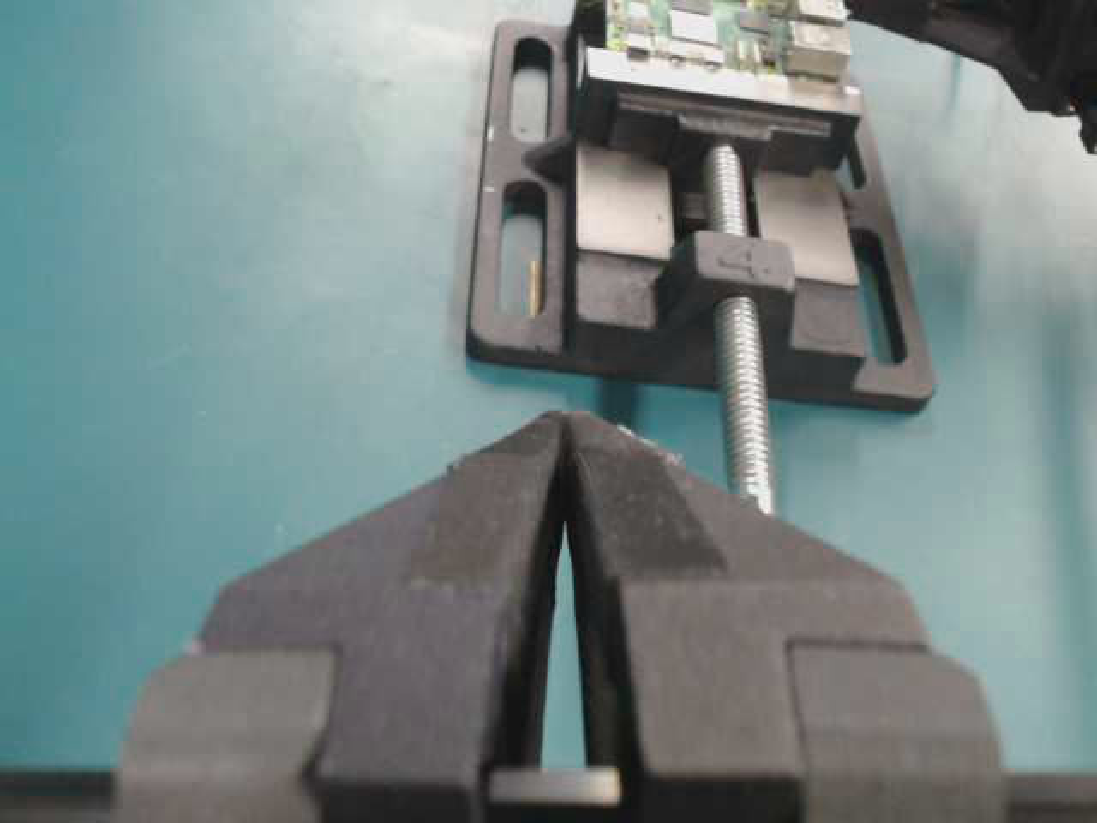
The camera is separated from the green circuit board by 420 mm.
